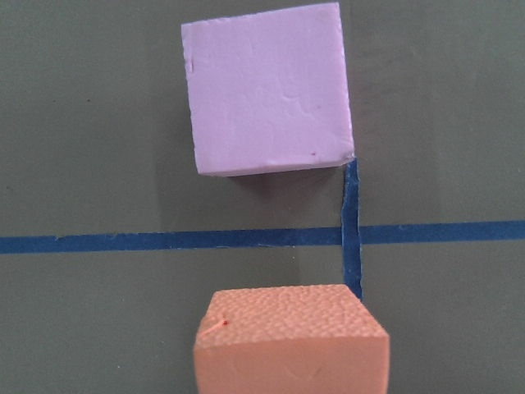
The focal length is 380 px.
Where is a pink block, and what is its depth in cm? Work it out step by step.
Position in the image: (267, 71)
Opposite edges: (189, 99), (346, 83)
Apparent size = sqrt((346 - 189)**2 + (99 - 83)**2) = 158 px
True size ~ 6.1 cm
Depth = focal length * true size / apparent size = 380 * 6.1 / 158 = 14.7 cm
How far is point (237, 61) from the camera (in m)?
0.149
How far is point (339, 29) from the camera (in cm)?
14.6
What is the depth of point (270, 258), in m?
0.209
